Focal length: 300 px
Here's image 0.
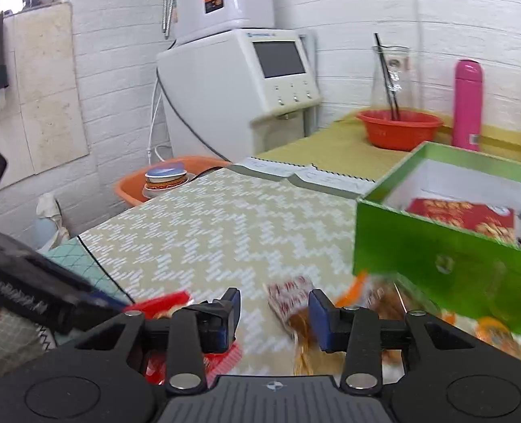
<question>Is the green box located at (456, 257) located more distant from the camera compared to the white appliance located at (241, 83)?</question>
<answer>nope</answer>
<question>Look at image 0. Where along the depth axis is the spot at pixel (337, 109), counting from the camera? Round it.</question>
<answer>Close to 30 inches.</answer>
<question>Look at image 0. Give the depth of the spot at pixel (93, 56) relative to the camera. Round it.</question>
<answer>The camera is 30 inches from the spot at pixel (93, 56).</answer>
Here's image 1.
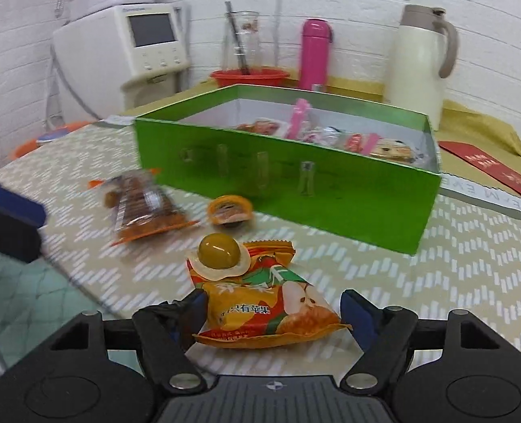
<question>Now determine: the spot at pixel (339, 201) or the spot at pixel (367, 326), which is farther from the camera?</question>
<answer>The spot at pixel (339, 201), it's more distant.</answer>
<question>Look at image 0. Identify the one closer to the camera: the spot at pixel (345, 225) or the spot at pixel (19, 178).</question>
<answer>The spot at pixel (345, 225) is closer to the camera.</answer>
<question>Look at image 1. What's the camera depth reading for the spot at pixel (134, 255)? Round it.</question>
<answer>Somewhere near 8 inches.</answer>
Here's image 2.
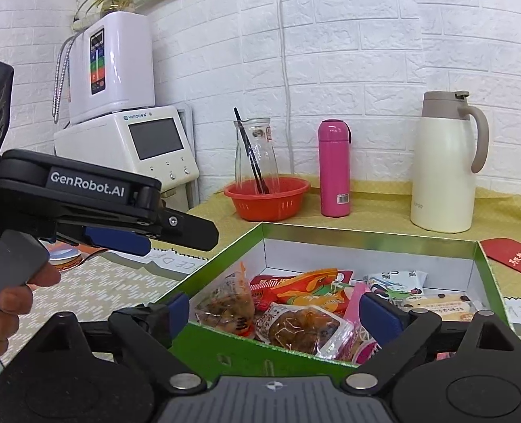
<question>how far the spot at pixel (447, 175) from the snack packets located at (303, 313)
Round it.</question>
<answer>About 16 inches apart.</answer>
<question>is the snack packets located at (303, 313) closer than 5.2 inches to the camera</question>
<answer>nope</answer>
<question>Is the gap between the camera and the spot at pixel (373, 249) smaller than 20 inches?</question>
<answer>yep</answer>
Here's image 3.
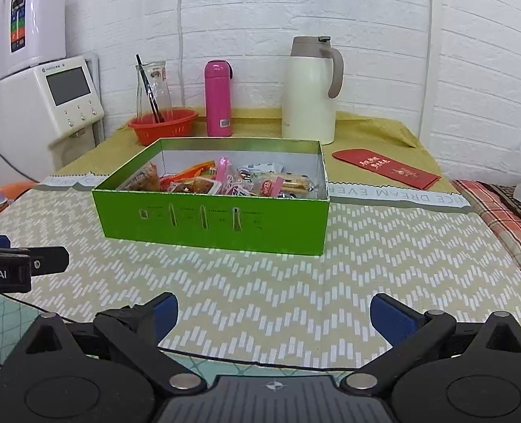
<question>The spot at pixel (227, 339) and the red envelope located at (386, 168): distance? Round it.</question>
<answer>It comes to 18 inches.</answer>
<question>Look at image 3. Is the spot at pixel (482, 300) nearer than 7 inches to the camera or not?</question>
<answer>nope</answer>
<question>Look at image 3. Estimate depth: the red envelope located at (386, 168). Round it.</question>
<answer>Roughly 22 inches.</answer>
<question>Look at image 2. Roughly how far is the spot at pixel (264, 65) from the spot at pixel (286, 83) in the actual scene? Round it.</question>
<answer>That's roughly 3 inches.</answer>
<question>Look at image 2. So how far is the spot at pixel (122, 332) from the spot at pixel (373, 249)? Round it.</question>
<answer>Somewhere around 12 inches.</answer>
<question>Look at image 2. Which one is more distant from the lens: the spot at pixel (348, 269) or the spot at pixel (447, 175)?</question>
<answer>The spot at pixel (447, 175) sits farther back.</answer>
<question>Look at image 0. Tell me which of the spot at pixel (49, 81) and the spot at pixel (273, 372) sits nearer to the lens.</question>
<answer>The nearer one is the spot at pixel (273, 372).</answer>
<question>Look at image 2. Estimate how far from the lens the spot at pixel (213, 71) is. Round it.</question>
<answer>About 30 inches from the camera.</answer>
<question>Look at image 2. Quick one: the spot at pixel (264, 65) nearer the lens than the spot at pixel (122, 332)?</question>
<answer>nope</answer>
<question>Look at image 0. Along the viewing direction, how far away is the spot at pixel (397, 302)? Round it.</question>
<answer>The camera is 6 inches from the spot at pixel (397, 302).</answer>
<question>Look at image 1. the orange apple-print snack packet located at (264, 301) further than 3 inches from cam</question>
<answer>yep</answer>
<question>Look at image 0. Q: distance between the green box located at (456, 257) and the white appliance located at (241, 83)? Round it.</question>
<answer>Roughly 24 inches in a straight line.</answer>
